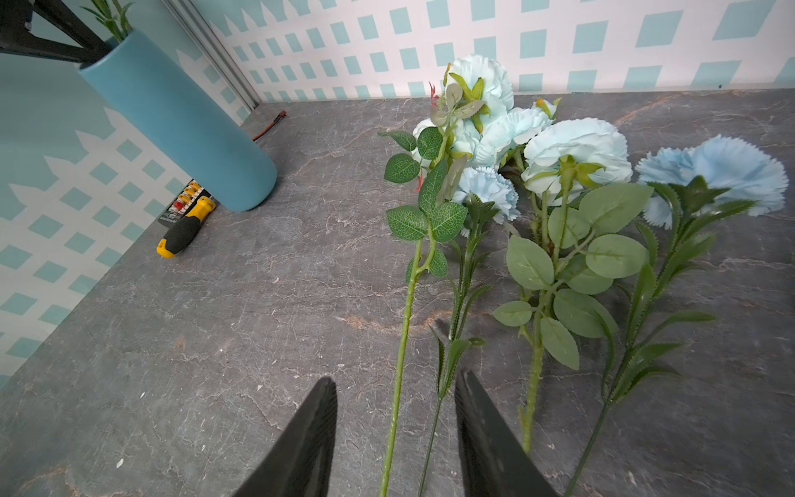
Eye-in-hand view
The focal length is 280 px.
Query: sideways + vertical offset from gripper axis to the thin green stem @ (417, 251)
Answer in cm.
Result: 2.2 cm right, 3.1 cm down.
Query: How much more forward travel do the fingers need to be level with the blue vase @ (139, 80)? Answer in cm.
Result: ~27.6 cm.
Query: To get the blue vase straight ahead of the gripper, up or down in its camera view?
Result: Up.
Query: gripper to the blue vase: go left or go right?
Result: Left.
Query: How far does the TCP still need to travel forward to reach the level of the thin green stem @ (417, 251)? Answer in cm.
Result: ~15.7 cm.
